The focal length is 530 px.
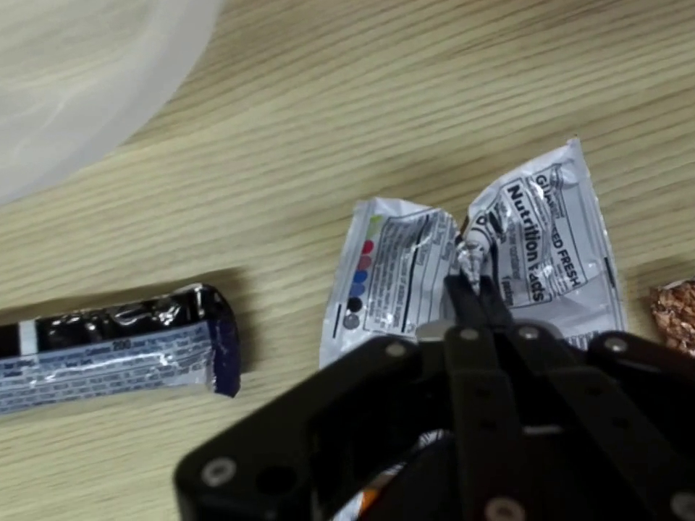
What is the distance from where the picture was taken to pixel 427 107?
21.1 centimetres

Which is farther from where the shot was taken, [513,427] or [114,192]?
[114,192]

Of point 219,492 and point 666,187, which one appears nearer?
point 219,492

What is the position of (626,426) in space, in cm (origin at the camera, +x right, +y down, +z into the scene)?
(4.5, 2.7, 8.4)

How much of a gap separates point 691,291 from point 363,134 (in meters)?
0.146

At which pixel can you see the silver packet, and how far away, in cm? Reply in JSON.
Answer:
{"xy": [535, 247], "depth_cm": 18.0}

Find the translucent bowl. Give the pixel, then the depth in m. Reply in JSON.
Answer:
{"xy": [85, 123], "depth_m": 0.214}

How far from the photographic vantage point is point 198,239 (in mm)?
222

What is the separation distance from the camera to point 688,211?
216 mm

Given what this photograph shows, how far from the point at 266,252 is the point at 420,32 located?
0.109 m

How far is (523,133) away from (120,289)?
179mm

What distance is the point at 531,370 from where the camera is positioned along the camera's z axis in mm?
108

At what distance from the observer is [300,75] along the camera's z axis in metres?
0.210

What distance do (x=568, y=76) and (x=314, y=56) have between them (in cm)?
10.2

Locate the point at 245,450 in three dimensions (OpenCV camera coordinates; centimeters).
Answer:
(-1.7, 3.2, 9.0)

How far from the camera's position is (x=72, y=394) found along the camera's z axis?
0.212 m

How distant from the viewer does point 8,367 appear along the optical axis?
211mm

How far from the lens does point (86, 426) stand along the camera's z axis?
9.34 inches

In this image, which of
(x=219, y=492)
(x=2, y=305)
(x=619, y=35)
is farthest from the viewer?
(x=2, y=305)

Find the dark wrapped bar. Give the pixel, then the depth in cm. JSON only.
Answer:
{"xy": [121, 347], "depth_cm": 20.9}
